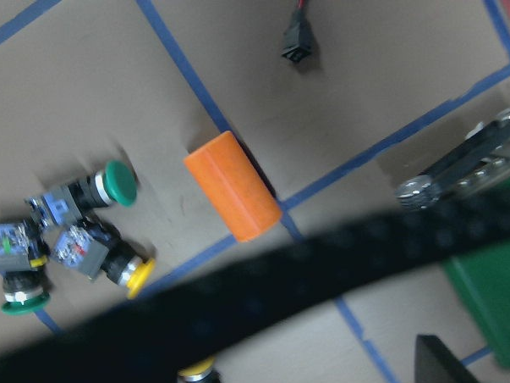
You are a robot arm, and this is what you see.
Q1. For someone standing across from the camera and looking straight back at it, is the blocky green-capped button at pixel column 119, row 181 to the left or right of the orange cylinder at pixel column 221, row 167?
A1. Right.

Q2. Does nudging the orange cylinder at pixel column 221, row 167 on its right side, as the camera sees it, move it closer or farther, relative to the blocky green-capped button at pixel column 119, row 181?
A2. Closer.

